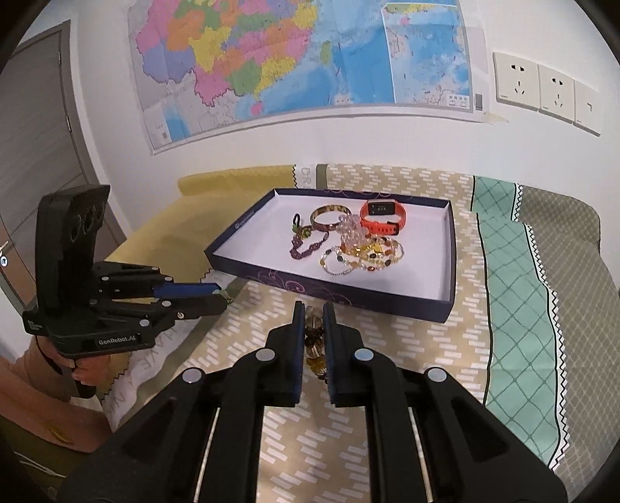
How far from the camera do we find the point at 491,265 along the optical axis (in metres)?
0.219

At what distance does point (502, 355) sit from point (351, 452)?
150 millimetres

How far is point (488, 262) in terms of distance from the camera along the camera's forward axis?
0.224 meters

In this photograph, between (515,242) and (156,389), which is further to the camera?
(515,242)

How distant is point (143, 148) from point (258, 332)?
2.864ft

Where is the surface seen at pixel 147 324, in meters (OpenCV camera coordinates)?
(-0.104, 0.048, 0.119)

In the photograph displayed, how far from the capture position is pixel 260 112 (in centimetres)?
43.3

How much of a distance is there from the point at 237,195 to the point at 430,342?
19.22 inches

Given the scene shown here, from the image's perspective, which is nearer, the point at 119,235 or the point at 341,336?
the point at 341,336

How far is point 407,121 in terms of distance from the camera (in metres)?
0.336

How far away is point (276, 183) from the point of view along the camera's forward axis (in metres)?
0.495

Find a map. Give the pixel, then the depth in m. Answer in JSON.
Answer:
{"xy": [293, 57], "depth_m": 0.330}

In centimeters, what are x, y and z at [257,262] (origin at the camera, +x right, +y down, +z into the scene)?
(-7.3, 1.8, 30.7)

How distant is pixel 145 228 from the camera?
0.483m

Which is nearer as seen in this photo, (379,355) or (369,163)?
(379,355)

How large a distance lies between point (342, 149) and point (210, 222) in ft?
0.955

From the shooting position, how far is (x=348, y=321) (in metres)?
0.217

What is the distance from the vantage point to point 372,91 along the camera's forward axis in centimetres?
32.8

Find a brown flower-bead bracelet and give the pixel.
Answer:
(315,341)
